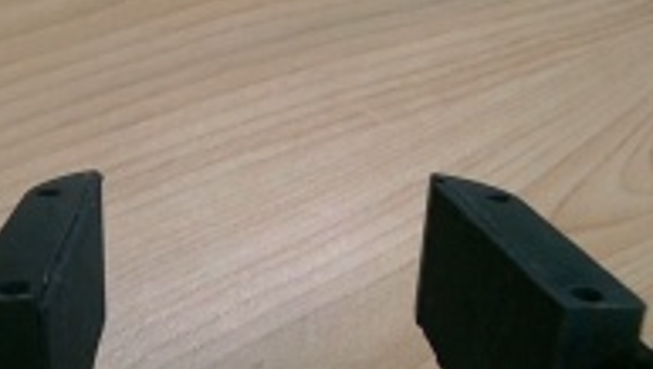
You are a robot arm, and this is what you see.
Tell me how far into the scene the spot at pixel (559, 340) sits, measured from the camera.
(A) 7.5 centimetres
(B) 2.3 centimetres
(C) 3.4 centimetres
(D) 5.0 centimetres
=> A
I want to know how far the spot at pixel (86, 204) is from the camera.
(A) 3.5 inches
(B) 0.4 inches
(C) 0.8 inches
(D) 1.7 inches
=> A
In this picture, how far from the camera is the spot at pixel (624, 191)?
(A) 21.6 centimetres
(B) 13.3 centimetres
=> A
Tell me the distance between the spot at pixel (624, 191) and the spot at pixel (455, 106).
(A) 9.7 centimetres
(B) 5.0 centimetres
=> B
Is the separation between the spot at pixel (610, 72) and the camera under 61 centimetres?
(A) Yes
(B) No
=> A
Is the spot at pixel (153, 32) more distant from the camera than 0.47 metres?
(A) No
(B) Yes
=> A
